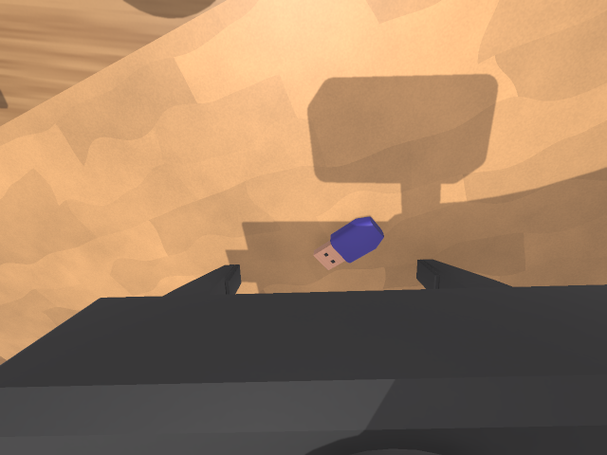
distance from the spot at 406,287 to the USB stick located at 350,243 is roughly 4.9 cm
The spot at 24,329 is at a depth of 21.5 cm.
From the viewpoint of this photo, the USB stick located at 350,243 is 12.7 cm away.
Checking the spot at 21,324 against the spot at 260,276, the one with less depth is the spot at 260,276.
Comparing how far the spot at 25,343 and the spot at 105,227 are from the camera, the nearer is the spot at 105,227.
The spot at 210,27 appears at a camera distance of 9.7 cm.
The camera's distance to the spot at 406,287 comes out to 15.1 cm.
